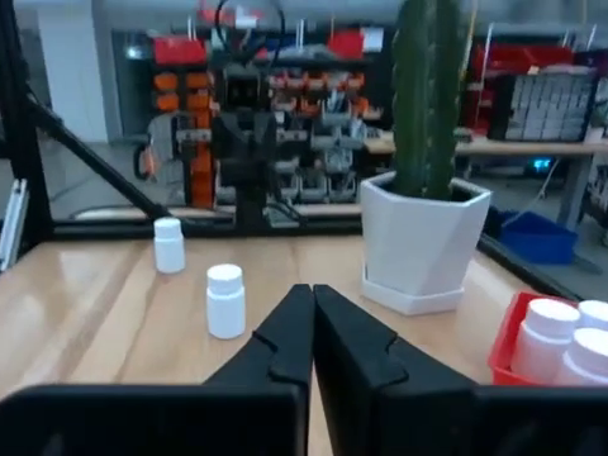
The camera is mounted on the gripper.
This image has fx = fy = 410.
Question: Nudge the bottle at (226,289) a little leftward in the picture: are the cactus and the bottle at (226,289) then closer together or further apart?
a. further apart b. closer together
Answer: a

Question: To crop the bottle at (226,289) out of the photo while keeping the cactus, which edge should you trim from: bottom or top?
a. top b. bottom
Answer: b

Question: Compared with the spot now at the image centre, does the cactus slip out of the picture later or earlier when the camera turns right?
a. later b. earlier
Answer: a

